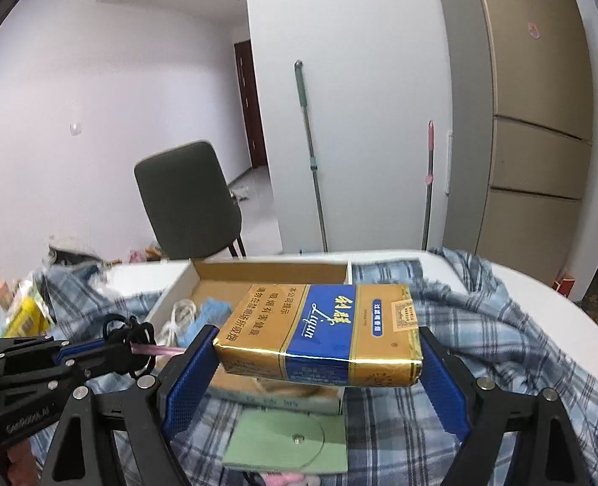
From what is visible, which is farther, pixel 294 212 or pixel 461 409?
pixel 294 212

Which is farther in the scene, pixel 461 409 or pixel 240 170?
pixel 240 170

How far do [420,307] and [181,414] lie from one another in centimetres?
27.1

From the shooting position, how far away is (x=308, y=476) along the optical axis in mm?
136

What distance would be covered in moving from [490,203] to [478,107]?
362 millimetres

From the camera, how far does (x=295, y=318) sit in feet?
0.373

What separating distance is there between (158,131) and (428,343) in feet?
8.544

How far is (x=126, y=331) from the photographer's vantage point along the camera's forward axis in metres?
0.148

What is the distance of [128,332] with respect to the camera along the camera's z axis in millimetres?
147

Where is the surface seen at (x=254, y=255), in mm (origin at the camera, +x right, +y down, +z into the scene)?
(-334, 90, 1958)

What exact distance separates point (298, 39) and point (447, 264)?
1.205 meters

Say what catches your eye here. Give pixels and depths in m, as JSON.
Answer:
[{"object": "blue plaid cloth", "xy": [484, 343], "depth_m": 0.193}, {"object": "green pouch", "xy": [289, 442], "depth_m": 0.162}]

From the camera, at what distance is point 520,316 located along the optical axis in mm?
211

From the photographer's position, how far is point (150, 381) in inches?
2.69

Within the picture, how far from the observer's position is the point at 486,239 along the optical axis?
2.589ft

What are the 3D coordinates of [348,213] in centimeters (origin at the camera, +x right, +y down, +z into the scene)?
(26.5, -16.1, 139.2)

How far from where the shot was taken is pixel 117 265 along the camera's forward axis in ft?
1.672

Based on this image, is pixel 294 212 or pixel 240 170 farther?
pixel 240 170
